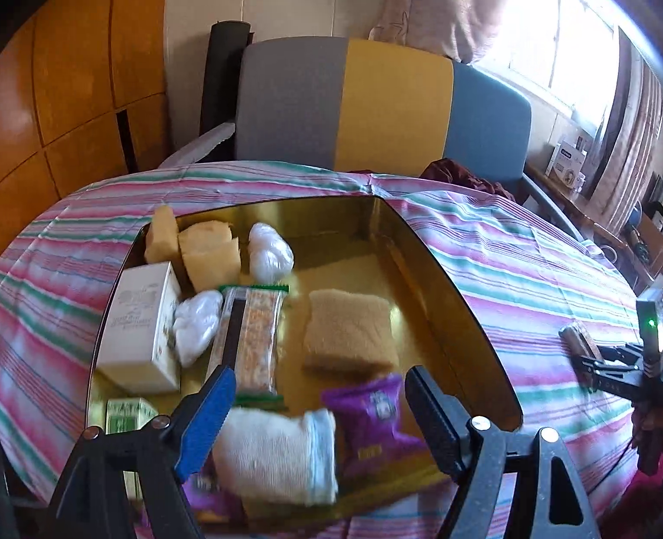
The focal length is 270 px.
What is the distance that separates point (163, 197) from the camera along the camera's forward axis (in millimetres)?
380

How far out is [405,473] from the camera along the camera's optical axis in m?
0.136

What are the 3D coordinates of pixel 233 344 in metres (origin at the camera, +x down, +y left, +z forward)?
(0.052, 0.069, 0.172)

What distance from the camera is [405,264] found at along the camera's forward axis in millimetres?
272

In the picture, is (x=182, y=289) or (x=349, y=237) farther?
(x=349, y=237)

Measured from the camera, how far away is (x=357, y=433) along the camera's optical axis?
131mm

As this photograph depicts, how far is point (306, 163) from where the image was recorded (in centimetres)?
89.8

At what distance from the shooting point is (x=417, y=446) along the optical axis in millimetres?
134

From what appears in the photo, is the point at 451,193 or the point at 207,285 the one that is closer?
the point at 207,285

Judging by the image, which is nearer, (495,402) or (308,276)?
(495,402)

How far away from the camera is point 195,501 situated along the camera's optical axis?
0.088 meters

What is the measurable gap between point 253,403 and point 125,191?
503mm

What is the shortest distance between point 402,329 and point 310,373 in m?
0.091

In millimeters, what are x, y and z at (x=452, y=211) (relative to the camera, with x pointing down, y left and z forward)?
(-99, -201, 404)

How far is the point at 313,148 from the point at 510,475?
96.7 cm

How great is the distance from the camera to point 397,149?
0.845 meters

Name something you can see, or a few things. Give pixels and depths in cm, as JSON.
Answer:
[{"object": "gold tray", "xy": [434, 270], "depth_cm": 22.0}, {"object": "chair", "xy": [382, 109], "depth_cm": 77.6}]

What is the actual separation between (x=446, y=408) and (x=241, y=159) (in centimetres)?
102.5
